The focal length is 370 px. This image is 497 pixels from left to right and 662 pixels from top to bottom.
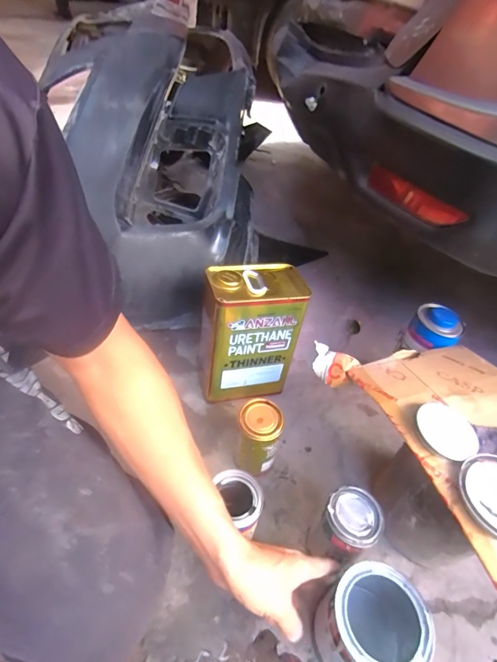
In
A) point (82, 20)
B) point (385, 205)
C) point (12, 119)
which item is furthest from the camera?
point (82, 20)

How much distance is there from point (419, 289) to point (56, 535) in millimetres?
990

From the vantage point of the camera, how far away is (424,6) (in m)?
0.69

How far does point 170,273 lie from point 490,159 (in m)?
0.56

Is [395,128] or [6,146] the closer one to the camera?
[6,146]

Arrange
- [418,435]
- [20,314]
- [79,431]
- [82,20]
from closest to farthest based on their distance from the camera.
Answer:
[20,314], [79,431], [418,435], [82,20]

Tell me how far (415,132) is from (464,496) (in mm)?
447

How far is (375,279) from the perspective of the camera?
1.09 metres

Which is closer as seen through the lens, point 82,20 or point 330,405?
point 330,405

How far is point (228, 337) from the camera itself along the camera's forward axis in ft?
2.02

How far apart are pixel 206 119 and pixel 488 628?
1.04 meters

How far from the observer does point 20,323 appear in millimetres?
271

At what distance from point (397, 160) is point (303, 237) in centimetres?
74.6

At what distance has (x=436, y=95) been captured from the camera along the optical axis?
47.5 centimetres

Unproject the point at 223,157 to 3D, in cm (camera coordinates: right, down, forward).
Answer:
(-5.6, -39.3, 84.2)

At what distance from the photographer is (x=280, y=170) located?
1.51 m

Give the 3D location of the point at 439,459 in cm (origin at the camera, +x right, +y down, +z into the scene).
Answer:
(22.9, 15.3, 44.4)

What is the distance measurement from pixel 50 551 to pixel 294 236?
112.1 cm

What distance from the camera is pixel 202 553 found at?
0.38 m

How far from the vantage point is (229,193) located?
0.79m

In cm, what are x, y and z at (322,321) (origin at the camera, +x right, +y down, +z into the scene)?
(18.9, -2.4, 95.1)

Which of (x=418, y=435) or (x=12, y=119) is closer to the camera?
(x=12, y=119)

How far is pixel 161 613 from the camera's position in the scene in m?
0.49
